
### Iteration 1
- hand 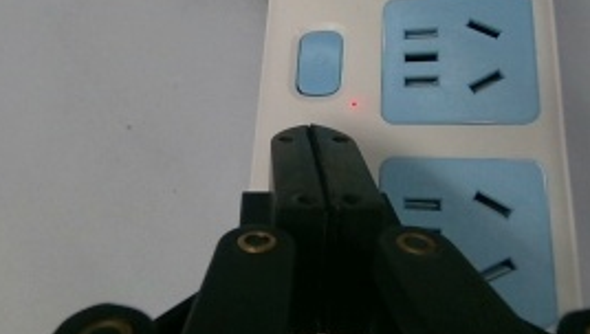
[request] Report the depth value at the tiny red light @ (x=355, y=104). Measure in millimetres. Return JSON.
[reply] {"answer_mm": 117}
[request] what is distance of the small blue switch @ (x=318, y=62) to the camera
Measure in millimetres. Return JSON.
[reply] {"answer_mm": 121}
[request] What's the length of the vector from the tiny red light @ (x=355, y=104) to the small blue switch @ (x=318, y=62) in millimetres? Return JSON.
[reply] {"answer_mm": 15}

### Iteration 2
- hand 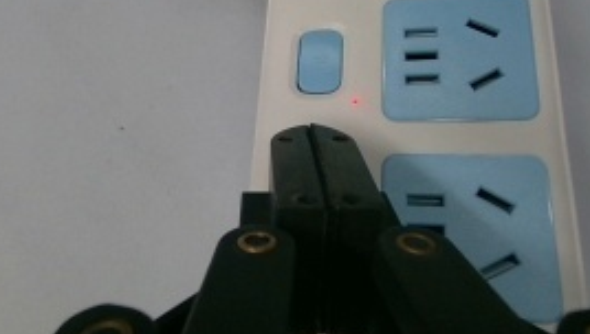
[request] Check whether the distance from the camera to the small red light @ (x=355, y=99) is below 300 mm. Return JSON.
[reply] {"answer": true}
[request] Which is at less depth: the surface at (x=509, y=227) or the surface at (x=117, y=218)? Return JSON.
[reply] {"answer": "surface at (x=509, y=227)"}

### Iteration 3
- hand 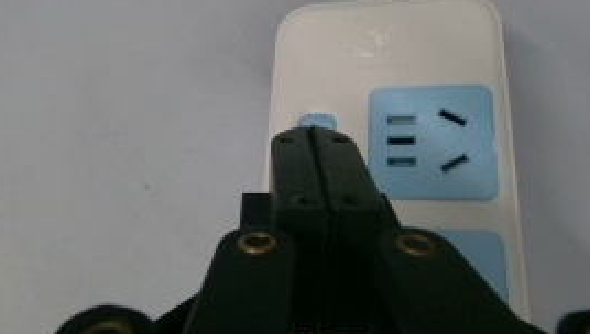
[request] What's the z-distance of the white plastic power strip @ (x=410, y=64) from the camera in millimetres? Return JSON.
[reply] {"answer_mm": 146}
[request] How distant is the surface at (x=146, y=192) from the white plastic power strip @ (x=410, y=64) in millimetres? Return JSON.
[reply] {"answer_mm": 109}
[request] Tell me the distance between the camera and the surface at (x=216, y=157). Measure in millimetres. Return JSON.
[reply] {"answer_mm": 182}
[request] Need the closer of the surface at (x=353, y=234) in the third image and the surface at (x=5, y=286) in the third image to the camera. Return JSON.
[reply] {"answer": "surface at (x=353, y=234) in the third image"}
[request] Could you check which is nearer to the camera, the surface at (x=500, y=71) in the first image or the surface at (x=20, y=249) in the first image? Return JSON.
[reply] {"answer": "surface at (x=500, y=71) in the first image"}

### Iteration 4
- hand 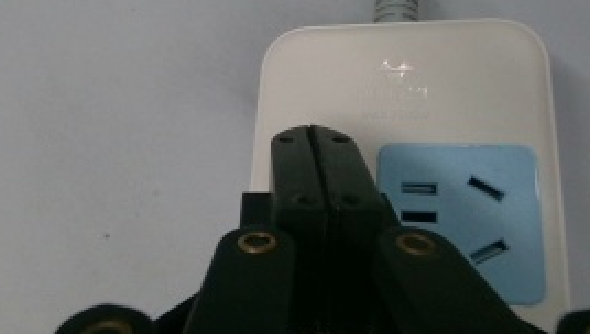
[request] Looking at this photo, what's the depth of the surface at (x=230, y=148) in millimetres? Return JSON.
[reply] {"answer_mm": 154}
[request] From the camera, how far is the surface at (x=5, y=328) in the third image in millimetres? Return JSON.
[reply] {"answer_mm": 182}
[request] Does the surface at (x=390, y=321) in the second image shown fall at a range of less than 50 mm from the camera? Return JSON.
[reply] {"answer": false}
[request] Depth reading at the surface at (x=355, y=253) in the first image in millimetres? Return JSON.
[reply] {"answer_mm": 76}
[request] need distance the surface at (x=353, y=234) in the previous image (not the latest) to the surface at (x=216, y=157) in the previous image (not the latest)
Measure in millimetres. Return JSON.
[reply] {"answer_mm": 114}
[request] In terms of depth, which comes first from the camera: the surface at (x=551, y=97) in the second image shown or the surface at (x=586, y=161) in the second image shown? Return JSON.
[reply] {"answer": "surface at (x=551, y=97) in the second image shown"}
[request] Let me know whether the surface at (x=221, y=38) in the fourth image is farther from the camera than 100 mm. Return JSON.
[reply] {"answer": true}
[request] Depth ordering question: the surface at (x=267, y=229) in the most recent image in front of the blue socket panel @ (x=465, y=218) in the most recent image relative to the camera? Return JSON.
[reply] {"answer": true}
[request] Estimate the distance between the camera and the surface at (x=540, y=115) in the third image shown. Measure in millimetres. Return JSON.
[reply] {"answer_mm": 162}
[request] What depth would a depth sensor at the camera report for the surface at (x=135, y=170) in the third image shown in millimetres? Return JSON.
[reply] {"answer_mm": 188}
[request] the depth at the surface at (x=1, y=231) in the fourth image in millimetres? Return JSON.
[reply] {"answer_mm": 165}
